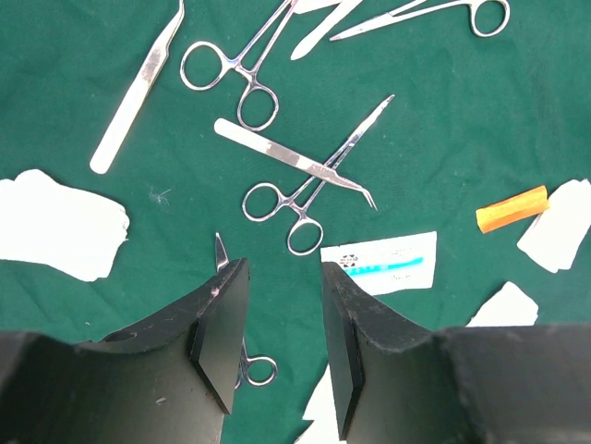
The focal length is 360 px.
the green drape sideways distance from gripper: right: 11 cm
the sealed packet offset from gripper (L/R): right: 8 cm
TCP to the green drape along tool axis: 14 cm
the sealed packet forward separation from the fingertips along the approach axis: 7 cm
